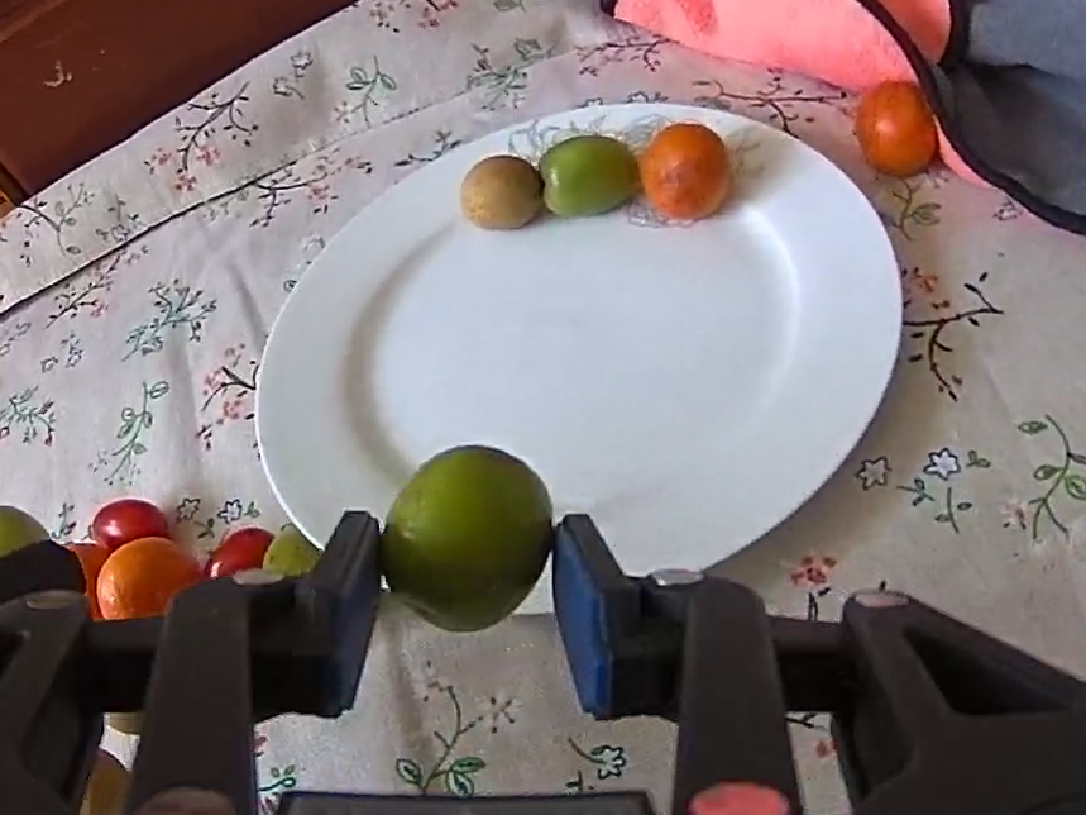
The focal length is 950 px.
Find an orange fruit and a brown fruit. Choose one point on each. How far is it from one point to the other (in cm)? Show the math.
Orange fruit: pixel (687, 170), depth: about 29.3 cm
Brown fruit: pixel (501, 192), depth: about 32.4 cm
Gap in the image plane: about 5.8 cm
Depth gap = 32.4 - 29.3 = 3.1 cm
Distance = sqrt(gap in the image plane^2 + depth gap^2) = sqrt(5.8^2 + 3.1^2) = 6.6 cm
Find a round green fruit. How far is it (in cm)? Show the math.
Location: (465, 556)
Edges: (413, 610), (525, 463)
Size in the image = sqrt((525 - 413)^2 + (610 - 463)^2) = 185 px
Real size: about 2.8 cm
Distance from the camera = focal length * real size / size in the image = 950 * 2.8 / 185 = 14.4 cm
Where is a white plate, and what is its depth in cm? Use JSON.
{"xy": [602, 376], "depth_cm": 28.0}
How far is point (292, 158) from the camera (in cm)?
43.8
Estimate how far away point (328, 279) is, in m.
0.341
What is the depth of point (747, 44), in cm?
36.1
